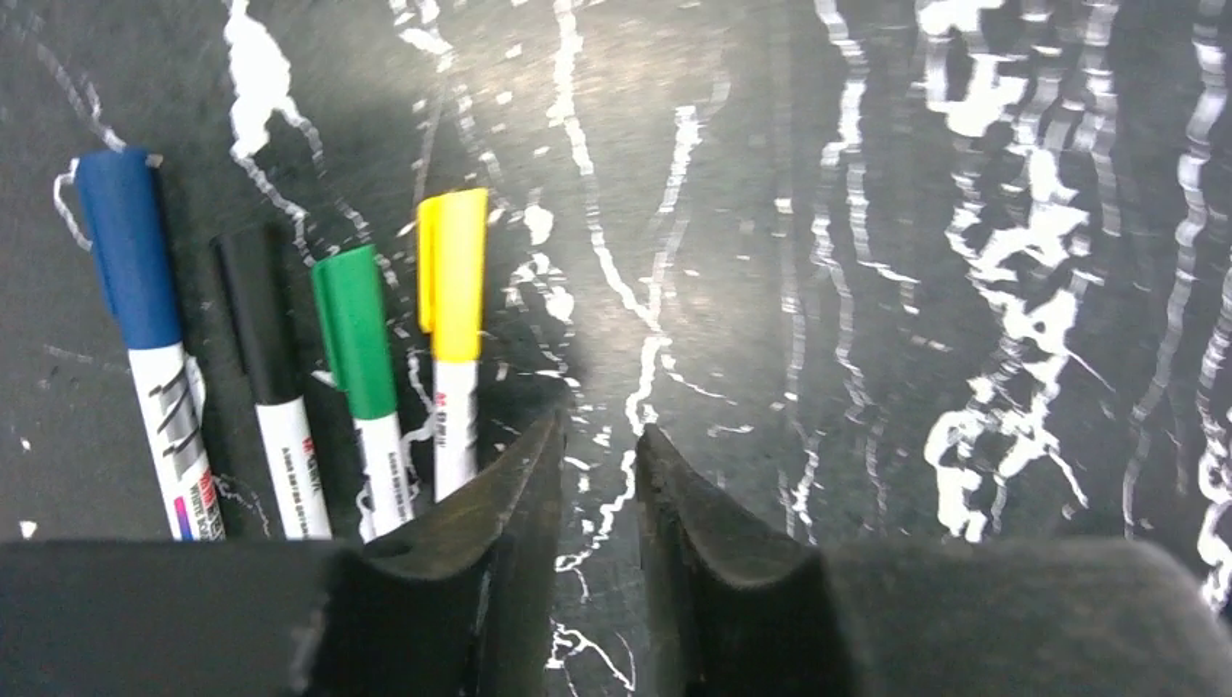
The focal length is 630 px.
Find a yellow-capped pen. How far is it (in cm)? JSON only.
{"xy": [451, 214], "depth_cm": 14.0}
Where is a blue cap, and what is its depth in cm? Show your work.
Position in the image: (114, 173)
Edges: (107, 151), (153, 347)
Size in the image = sqrt((153 - 107)^2 + (347 - 151)^2) = 201 px
True size: about 4.1 cm
Depth = focal length * true size / size in the image = 630 * 4.1 / 201 = 12.9 cm
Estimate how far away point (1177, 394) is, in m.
0.244
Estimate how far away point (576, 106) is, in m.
0.153
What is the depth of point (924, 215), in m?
0.188
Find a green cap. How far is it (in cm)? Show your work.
Position in the image: (347, 305)
Edges: (341, 254), (370, 419)
Size in the image = sqrt((370 - 341)^2 + (419 - 254)^2) = 168 px
True size: about 4.0 cm
Depth = focal length * true size / size in the image = 630 * 4.0 / 168 = 15.0 cm
